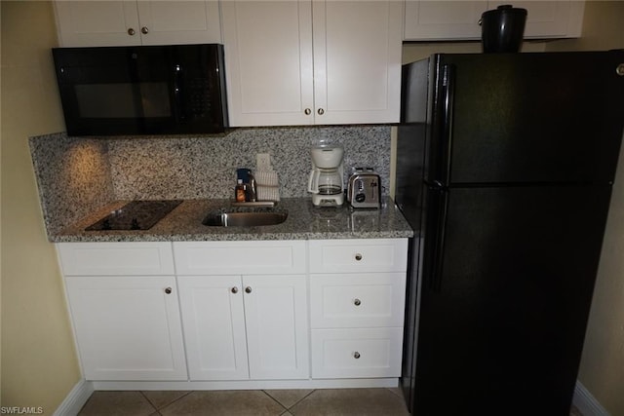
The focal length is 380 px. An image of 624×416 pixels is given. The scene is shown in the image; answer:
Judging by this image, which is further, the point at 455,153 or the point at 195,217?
the point at 195,217

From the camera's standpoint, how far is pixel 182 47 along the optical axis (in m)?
1.71

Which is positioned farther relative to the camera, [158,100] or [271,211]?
[271,211]

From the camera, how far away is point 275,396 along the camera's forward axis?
2027 millimetres

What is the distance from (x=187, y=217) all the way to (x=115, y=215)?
16.3 inches

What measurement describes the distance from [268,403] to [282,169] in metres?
1.28

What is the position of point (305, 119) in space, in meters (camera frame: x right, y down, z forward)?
(-0.03, -0.44, 1.90)

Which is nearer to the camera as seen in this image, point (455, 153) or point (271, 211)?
point (455, 153)

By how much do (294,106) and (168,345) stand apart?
4.43ft

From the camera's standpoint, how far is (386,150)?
88.7 inches

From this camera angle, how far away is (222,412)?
193 cm

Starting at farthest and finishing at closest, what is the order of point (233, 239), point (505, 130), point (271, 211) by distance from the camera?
point (271, 211) → point (233, 239) → point (505, 130)

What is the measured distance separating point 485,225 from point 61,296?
195cm

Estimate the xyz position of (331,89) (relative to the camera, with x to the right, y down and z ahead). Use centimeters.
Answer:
(10, -58, 186)

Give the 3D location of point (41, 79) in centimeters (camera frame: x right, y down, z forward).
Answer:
(-120, -57, 171)

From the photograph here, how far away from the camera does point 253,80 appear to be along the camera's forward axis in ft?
6.03

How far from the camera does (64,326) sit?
1.87 metres

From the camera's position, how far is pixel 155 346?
1.94 m

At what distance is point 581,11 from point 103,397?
302 centimetres

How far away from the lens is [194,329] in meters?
1.91

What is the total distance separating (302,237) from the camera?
1771 mm

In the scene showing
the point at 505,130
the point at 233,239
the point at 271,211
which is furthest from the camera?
the point at 271,211

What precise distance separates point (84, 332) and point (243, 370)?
2.67 feet
